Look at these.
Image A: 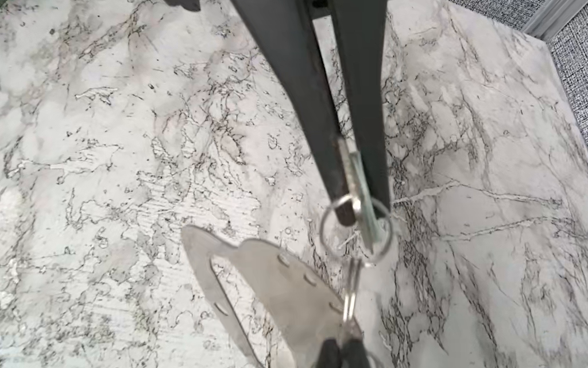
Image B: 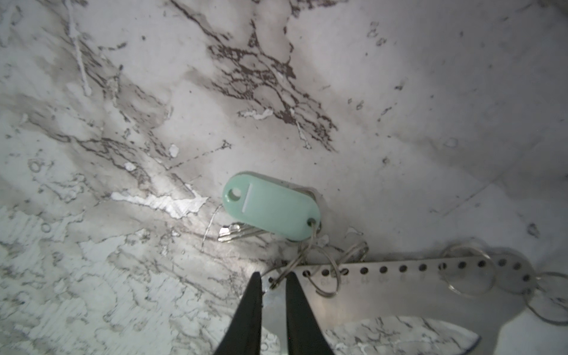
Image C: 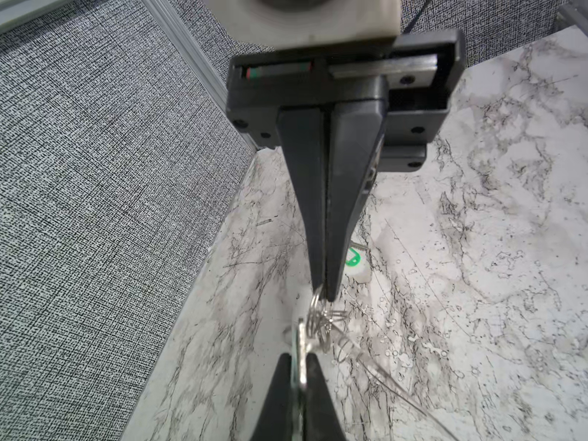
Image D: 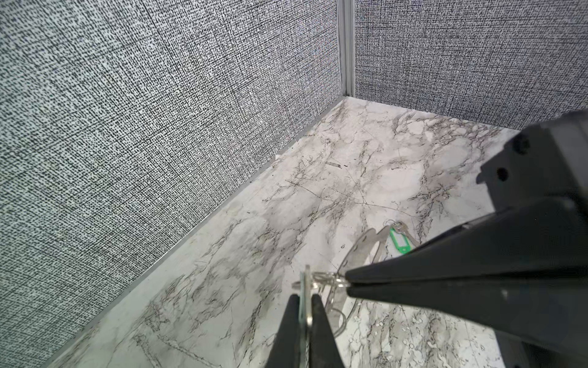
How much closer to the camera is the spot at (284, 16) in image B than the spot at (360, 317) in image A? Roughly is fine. 0.23 m.
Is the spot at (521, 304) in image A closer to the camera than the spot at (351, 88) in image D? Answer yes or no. Yes.
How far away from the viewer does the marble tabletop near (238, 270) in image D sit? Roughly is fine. Around 0.38 m.
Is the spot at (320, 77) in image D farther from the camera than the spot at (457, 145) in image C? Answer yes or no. Yes.
